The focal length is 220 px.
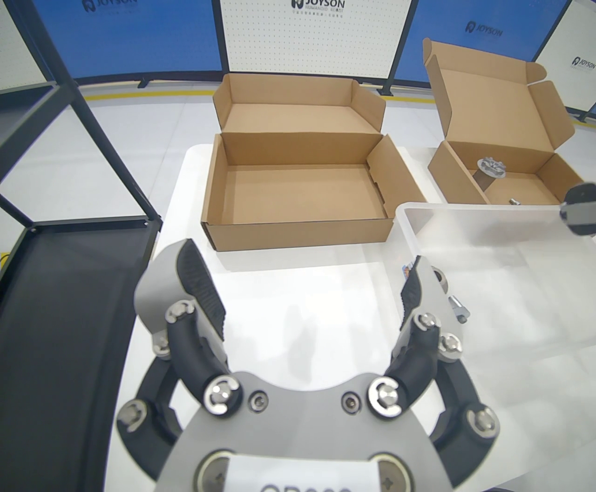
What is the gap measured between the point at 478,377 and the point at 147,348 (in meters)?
0.403

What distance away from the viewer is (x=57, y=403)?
30.6 cm

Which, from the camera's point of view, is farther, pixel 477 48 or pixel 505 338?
pixel 477 48

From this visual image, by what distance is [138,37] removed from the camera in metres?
1.352

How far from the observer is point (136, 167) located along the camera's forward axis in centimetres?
113.9

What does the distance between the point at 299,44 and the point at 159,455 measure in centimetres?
209.7

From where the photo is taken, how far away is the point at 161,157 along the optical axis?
1.197 meters

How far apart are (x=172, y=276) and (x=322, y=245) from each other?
0.278 m

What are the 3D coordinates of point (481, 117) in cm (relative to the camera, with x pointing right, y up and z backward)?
(40.9, 28.1, -45.2)

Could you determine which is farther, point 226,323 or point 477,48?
point 477,48

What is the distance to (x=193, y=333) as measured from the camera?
80 millimetres

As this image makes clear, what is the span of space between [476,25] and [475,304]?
7.840 feet

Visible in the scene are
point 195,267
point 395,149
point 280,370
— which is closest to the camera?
point 195,267

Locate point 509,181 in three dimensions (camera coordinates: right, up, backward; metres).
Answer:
(0.497, 0.149, -0.480)

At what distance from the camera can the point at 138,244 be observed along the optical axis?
0.462 m

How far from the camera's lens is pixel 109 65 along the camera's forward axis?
1431 millimetres

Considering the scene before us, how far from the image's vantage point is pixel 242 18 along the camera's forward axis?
1.370 metres

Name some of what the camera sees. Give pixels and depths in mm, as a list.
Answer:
- black metal rack (60,297): 398 mm
